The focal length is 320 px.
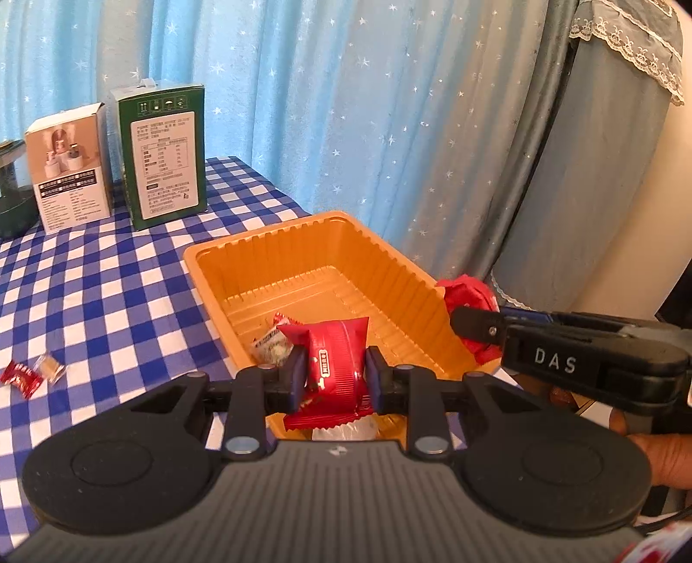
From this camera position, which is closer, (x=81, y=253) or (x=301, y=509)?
(x=301, y=509)

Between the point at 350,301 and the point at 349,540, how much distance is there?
34.0 cm

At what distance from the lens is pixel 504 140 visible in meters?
0.903

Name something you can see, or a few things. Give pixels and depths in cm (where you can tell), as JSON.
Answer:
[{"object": "green box", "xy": [166, 156], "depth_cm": 38.6}, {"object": "orange ribbed tray", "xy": [225, 264], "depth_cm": 33.0}, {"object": "dark appliance", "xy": [11, 190]}, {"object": "red snack packet", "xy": [335, 346], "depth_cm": 14.3}, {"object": "white box", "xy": [69, 169], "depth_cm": 35.2}, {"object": "blue checked tablecloth", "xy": [108, 282], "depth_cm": 32.6}]

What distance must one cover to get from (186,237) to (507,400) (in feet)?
1.401

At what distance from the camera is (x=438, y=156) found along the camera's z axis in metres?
1.005

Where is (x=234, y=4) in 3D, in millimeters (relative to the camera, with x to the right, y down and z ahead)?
(-214, -561, 473)

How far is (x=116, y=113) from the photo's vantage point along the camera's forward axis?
1.006 ft

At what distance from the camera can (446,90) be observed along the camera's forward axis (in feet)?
2.752

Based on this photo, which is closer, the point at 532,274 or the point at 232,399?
the point at 232,399

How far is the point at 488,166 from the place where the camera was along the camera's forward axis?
96.9 centimetres

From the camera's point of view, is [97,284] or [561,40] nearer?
[97,284]

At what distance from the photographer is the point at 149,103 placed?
12.81 inches

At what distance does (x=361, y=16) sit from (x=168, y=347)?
78.9 centimetres

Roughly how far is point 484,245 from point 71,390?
4.251 ft

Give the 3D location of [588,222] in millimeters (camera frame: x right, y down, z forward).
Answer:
(811, -164, 801)

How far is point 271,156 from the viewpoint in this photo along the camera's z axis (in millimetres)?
813

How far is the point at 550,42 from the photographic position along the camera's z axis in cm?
67.9
